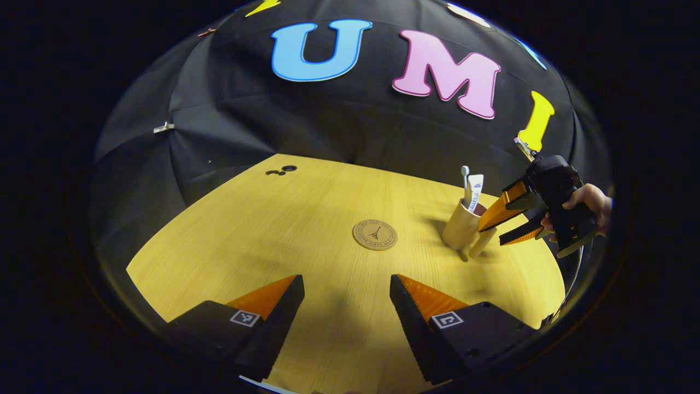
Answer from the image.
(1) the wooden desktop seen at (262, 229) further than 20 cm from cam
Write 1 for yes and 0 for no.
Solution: 1
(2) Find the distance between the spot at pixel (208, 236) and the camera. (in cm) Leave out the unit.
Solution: 24.2
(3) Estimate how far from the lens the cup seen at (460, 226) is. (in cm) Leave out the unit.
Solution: 29.0
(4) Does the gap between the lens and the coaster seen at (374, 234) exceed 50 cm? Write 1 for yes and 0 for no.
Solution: 0
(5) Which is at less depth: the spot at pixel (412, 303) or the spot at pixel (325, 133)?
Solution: spot at pixel (412, 303)
